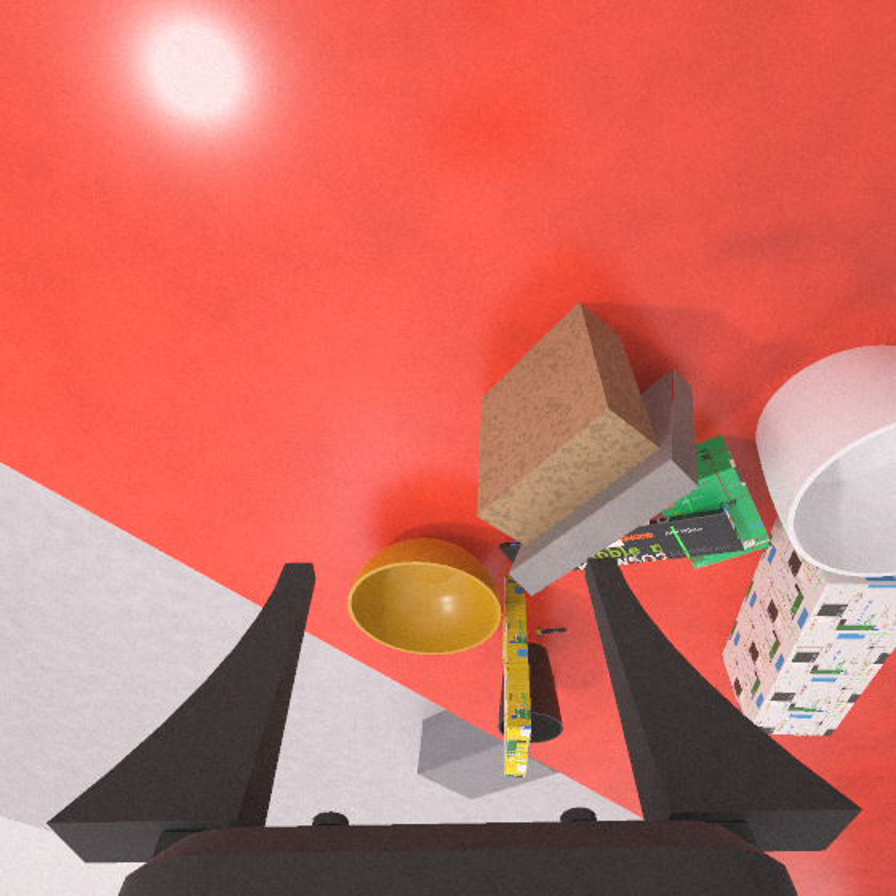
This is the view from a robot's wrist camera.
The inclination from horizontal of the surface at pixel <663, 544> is 14°.
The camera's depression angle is 51°.
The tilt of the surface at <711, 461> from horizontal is 90°.
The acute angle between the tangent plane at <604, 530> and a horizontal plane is 21°.
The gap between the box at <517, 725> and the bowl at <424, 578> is 0.2 in.
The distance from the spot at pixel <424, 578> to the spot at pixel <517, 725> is 5.9 in.
